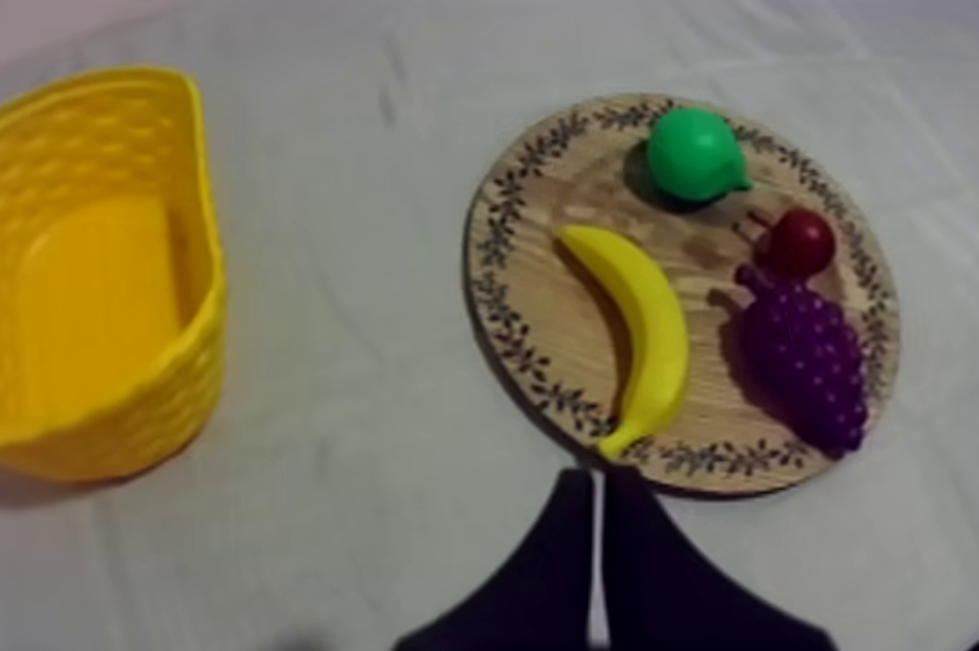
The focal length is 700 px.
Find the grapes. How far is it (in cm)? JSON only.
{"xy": [804, 353], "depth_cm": 41.9}
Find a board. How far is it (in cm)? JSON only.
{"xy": [534, 308], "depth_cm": 44.2}
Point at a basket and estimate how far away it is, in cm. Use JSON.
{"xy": [82, 290], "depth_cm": 37.9}
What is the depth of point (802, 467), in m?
0.427
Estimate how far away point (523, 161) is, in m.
0.492
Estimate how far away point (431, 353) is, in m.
0.421
